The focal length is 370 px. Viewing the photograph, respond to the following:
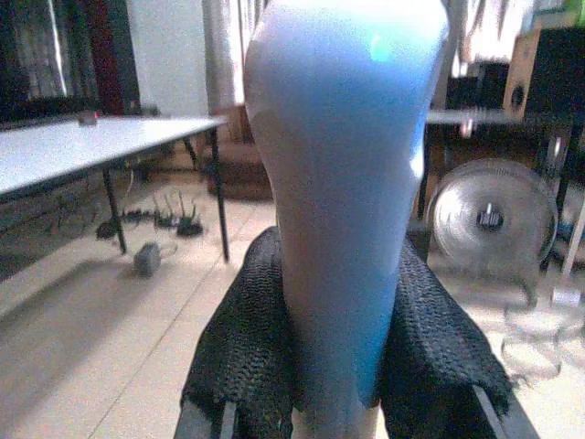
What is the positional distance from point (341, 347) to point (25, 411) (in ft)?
4.018

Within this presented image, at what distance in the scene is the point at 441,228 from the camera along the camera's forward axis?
135.1cm

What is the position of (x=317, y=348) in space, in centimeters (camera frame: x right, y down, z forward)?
(0.4, 2.2, 6.2)

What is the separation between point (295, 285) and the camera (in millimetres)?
61

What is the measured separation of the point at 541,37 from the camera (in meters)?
1.210

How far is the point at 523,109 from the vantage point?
4.291 ft

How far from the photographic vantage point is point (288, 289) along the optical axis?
6.4 centimetres

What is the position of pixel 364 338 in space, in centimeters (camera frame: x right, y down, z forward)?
(1.1, 2.0, 6.2)

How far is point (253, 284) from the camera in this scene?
0.070 metres

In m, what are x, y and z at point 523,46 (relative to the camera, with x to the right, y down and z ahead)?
(0.815, -0.622, 1.321)

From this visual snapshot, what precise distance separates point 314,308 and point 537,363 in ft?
4.207

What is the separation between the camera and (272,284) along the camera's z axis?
0.227 feet

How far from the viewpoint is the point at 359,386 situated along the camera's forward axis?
2.72 inches

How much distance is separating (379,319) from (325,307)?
0.034ft

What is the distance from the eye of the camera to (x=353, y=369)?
65mm
